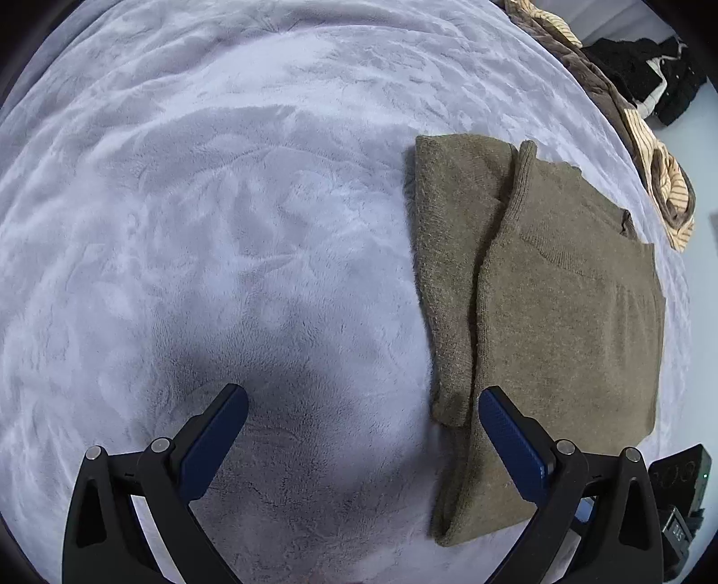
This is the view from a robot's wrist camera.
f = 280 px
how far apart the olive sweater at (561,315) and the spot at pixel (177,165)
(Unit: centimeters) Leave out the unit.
32.5
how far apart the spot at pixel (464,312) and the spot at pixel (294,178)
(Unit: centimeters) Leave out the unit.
14.5
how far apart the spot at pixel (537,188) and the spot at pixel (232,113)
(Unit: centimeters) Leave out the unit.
27.2
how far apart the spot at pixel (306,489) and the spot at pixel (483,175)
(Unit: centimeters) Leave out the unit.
26.4
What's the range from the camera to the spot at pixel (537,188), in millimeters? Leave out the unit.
208
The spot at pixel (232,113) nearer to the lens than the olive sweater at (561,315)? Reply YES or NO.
YES.
